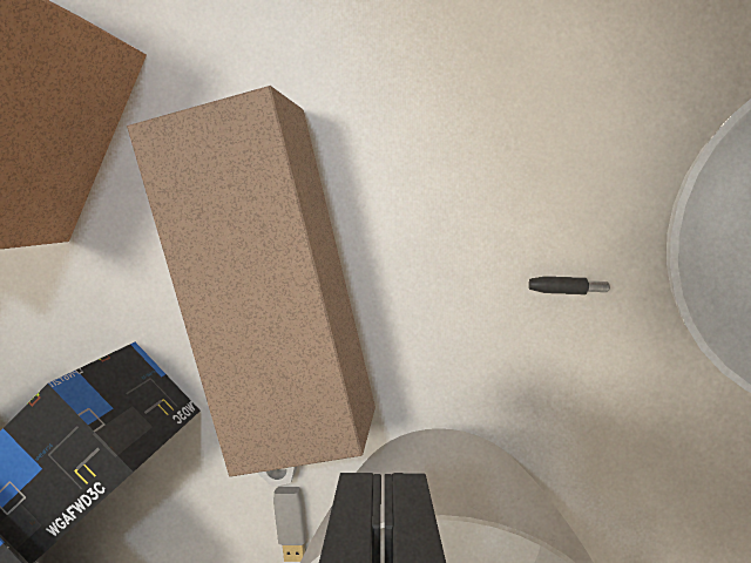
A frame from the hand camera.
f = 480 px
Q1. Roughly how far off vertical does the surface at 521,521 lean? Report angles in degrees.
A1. around 2°

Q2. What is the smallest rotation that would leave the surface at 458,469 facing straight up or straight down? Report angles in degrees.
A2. around 83°

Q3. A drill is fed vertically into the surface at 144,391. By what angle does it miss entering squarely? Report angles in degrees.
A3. around 90°

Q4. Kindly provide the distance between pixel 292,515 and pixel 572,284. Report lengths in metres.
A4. around 0.198 m

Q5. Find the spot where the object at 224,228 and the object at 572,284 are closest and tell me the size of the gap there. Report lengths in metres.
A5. around 0.092 m

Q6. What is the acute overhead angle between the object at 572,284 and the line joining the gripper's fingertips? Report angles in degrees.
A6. around 1°

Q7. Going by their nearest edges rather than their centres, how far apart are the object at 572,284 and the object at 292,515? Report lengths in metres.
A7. around 0.170 m

